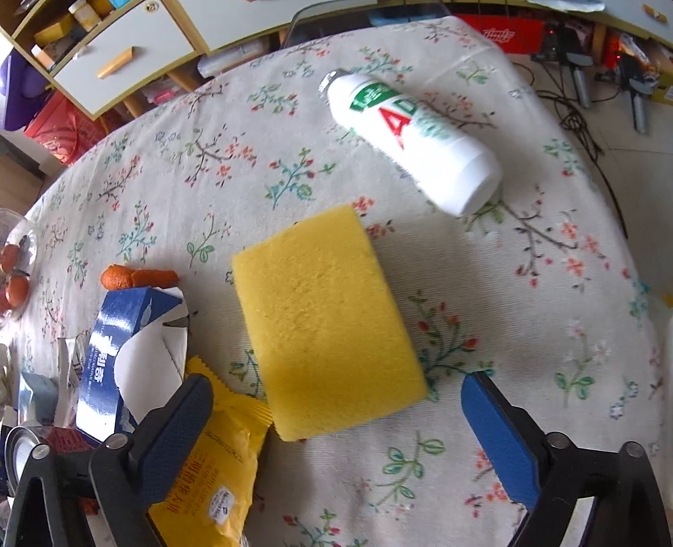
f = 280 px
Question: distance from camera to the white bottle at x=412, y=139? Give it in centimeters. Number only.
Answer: 11.3

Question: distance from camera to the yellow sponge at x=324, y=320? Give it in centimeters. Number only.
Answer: 10.7

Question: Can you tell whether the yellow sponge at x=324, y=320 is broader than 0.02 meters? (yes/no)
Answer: yes

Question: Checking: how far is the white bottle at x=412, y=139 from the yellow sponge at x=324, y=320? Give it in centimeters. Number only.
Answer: 8.8

